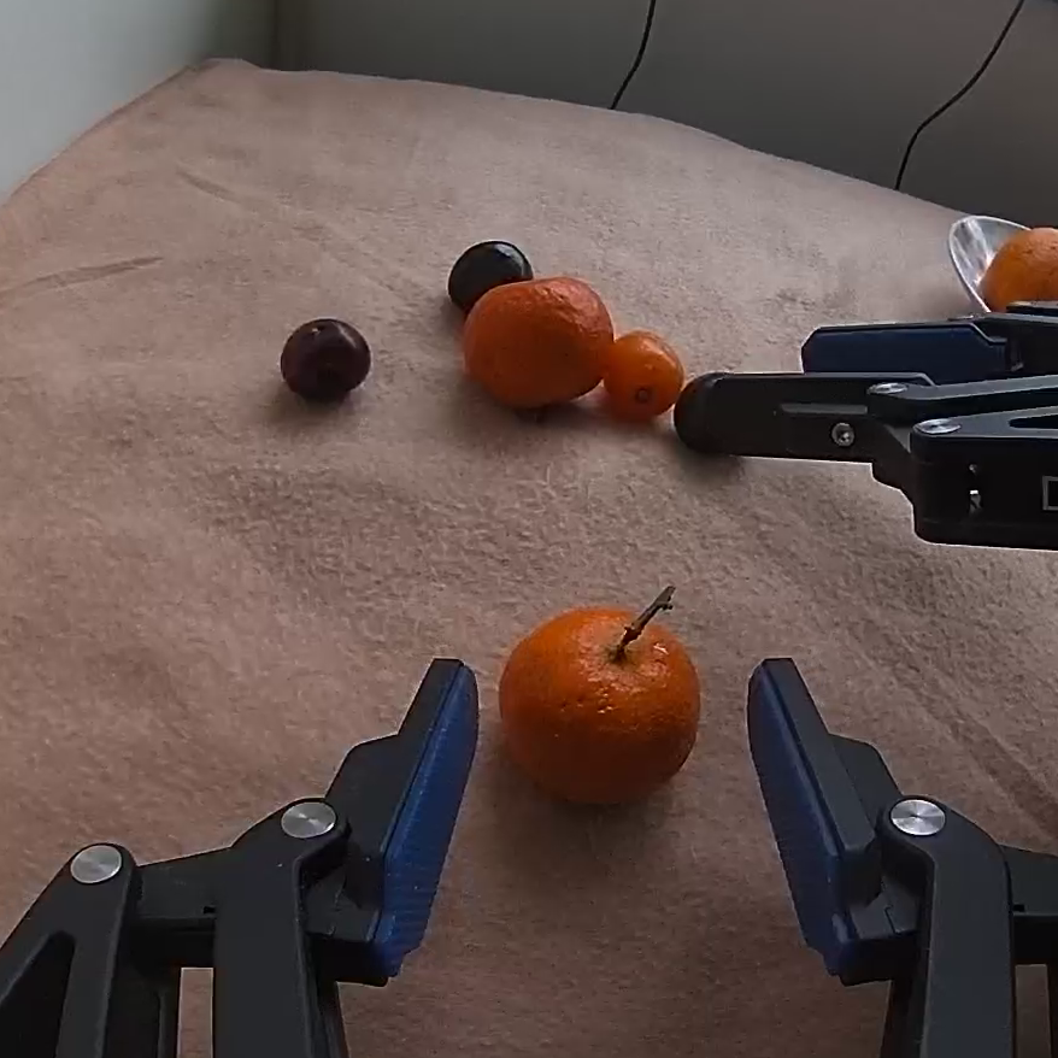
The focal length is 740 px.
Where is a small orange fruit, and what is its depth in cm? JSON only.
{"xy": [598, 688], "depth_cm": 12.0}
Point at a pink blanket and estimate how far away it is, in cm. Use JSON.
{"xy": [62, 586], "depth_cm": 13.0}
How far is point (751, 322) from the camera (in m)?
0.259
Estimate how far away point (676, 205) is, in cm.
30.5
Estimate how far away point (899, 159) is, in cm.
51.7
